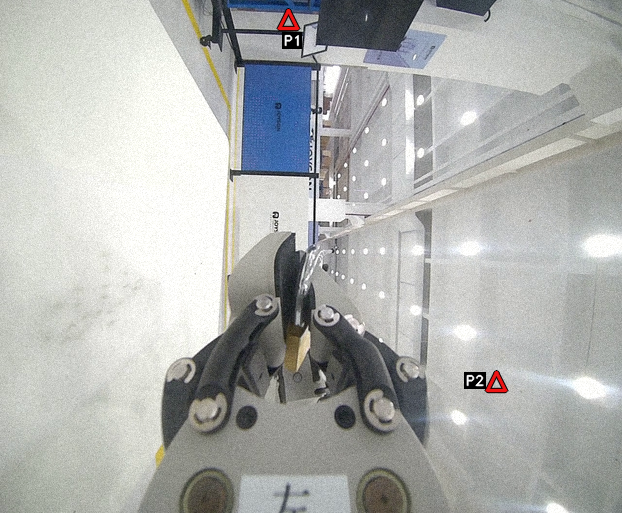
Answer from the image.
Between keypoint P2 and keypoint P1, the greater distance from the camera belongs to keypoint P2.
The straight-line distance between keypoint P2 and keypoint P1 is 7.85 metres.
